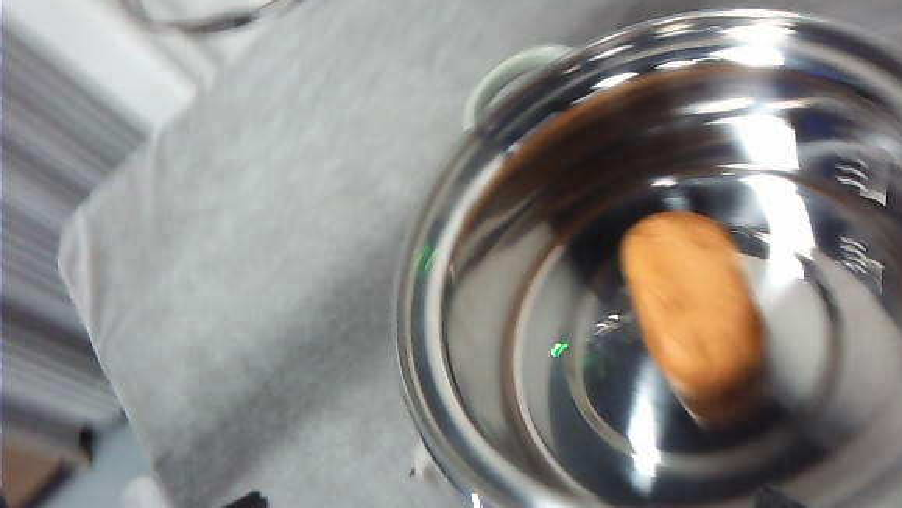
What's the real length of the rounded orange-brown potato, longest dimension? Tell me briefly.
Probably 10.0 centimetres.

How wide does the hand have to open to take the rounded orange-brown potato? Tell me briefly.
Best guess: 4.9 centimetres.

